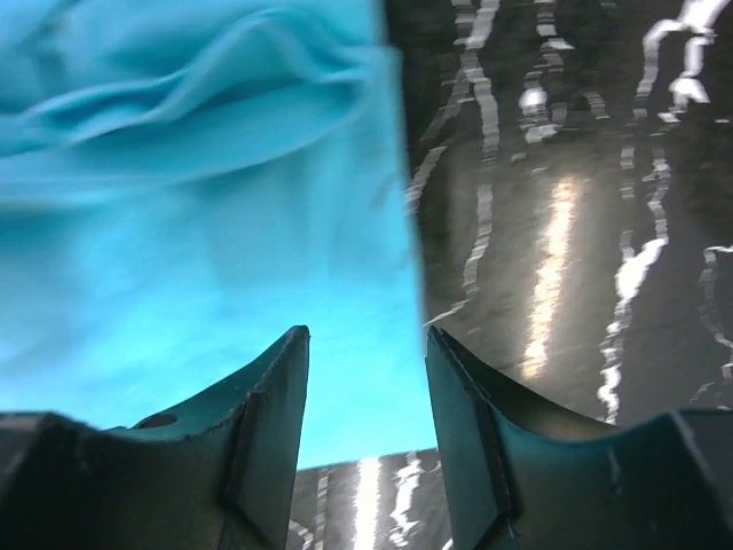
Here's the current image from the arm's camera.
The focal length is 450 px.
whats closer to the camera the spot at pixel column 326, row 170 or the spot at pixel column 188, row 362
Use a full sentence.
Of the spot at pixel column 326, row 170 and the spot at pixel column 188, row 362, the one in front from the camera's view is the spot at pixel column 326, row 170.
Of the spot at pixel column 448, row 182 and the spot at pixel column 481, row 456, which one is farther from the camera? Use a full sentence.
Of the spot at pixel column 481, row 456 and the spot at pixel column 448, row 182, the more remote from the camera is the spot at pixel column 448, row 182.
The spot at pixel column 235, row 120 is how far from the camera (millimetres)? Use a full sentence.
The spot at pixel column 235, row 120 sits 142 mm from the camera.
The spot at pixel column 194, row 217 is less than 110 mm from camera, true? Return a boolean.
False
